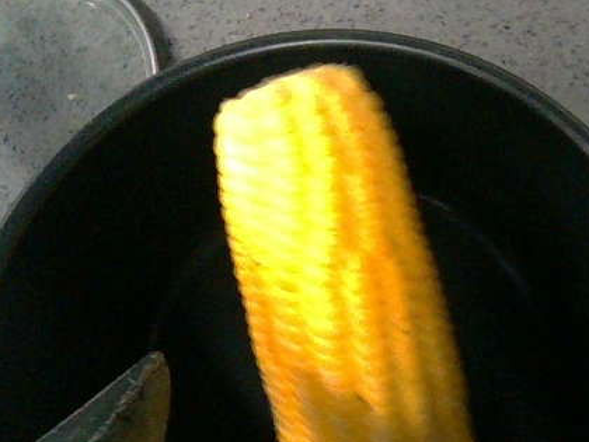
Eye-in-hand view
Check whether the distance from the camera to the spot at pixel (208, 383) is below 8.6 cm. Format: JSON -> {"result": false}
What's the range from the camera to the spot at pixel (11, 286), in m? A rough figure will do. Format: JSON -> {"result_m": 0.15}
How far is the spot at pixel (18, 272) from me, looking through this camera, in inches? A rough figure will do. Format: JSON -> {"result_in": 6}
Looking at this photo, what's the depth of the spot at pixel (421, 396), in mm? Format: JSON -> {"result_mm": 119}
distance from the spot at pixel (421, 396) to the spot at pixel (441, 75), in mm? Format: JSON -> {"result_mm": 83}
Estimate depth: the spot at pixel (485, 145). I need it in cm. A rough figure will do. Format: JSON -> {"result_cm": 16}
